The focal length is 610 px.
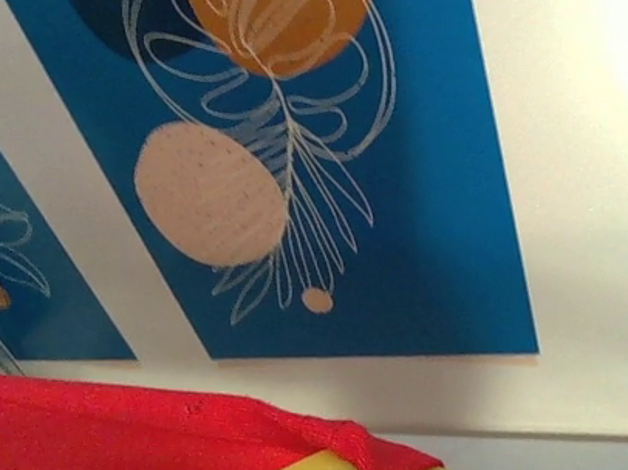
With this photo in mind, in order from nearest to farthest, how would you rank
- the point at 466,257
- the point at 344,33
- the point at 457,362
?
the point at 344,33 → the point at 466,257 → the point at 457,362

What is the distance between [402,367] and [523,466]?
0.172 metres

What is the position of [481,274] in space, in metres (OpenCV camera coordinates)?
(0.163, 0.038, 0.576)

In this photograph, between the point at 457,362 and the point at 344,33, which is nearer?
the point at 344,33

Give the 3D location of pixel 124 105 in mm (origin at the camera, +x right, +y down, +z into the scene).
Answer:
(-182, -125, 612)

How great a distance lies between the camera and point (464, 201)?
53.9cm

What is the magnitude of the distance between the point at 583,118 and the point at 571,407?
1.095 ft

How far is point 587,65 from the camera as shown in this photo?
1.441ft

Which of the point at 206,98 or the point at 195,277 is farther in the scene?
the point at 195,277

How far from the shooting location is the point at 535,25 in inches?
17.22

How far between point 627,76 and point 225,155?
0.361 meters

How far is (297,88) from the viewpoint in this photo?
535mm

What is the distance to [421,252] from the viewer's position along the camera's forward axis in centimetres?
58.6

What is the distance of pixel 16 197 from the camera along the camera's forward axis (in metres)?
0.745

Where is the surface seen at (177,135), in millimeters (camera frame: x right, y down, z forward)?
(-132, -96, 609)

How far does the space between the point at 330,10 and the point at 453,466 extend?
1.655 ft

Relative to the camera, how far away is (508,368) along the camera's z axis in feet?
2.075

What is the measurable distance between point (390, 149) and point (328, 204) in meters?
0.091

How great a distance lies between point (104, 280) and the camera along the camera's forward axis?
0.779m

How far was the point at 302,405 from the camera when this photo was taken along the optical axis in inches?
31.00

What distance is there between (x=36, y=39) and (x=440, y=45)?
0.385 m

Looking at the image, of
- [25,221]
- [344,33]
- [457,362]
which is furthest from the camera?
[25,221]

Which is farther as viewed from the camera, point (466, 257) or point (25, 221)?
point (25, 221)
